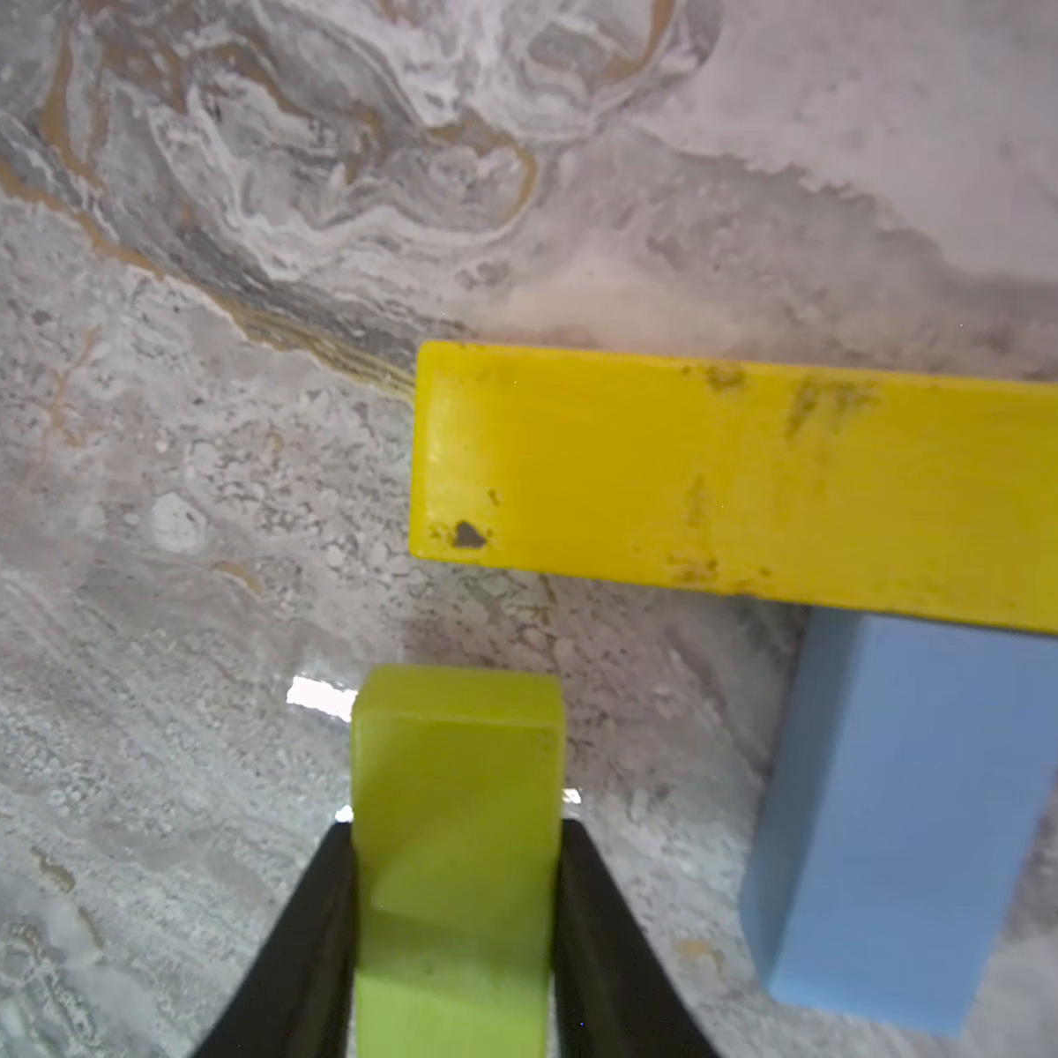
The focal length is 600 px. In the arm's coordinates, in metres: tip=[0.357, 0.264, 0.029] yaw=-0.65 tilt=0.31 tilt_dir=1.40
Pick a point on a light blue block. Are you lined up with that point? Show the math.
Light blue block: pixel (933, 714)
Spot straight below the gripper: (452, 857)
Offset right in the picture ≈ 0.065 m
Offset up in the picture ≈ 0.029 m
Picture right, in the arm's axes = (cos(yaw), sin(yaw)) = (cos(-0.65), sin(-0.65)) = (0.796, -0.605)
Picture up, in the arm's axes = (-sin(yaw), cos(yaw)) = (0.605, 0.796)
Move = offset right × picture right + offset up × picture up = 0.065 × (0.796, -0.605) + 0.029 × (0.605, 0.796) = (0.069, -0.016) m
Goal = tip + move = (0.357, 0.264) + (0.069, -0.016) = (0.426, 0.248) m
Length of the move = √(0.069² + (-0.016)²) = 0.071 m
Lined up (within 0.02 m)? 0.071 ≥ 0.02, so no
